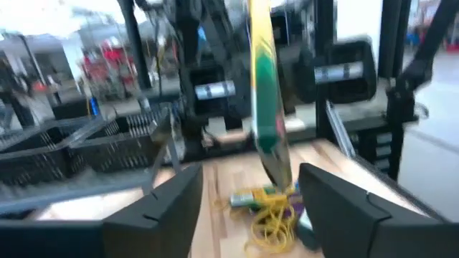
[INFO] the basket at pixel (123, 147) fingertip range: 24.7 centimeters
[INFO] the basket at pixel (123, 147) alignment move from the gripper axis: left by 15.2 centimeters / down by 6.8 centimeters
